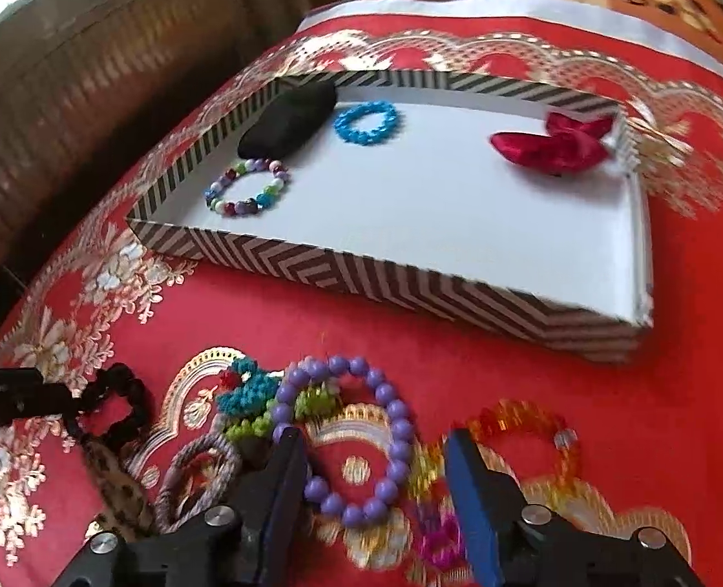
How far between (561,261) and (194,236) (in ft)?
0.699

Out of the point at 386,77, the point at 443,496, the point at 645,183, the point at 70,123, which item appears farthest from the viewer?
the point at 70,123

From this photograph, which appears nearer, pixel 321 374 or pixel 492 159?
pixel 321 374

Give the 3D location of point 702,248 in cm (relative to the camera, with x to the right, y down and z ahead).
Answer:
(22.1, -3.8, 18.9)

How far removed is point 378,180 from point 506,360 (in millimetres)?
156

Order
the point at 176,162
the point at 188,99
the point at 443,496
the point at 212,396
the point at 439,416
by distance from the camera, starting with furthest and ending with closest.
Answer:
the point at 188,99, the point at 176,162, the point at 212,396, the point at 439,416, the point at 443,496

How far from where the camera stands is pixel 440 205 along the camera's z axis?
0.244 metres

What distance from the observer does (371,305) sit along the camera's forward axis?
8.16 inches

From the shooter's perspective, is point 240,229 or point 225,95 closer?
point 240,229

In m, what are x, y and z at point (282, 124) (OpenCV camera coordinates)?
(-0.064, -0.139, 0.303)

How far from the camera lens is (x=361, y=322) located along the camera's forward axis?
0.202 m

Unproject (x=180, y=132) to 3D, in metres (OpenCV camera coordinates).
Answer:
(-0.221, -0.204, 0.429)

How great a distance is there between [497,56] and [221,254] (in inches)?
13.24

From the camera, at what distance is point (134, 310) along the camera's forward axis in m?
0.249

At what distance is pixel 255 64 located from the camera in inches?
19.58

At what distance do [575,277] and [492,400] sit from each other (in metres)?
0.086

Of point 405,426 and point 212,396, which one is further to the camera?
point 212,396

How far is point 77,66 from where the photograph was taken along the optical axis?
37.7 cm

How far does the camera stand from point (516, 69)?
33.6cm

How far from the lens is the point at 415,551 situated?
131mm

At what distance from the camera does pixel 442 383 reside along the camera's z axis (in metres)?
0.173

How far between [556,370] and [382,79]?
0.958 feet

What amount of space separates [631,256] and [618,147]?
4.65 inches
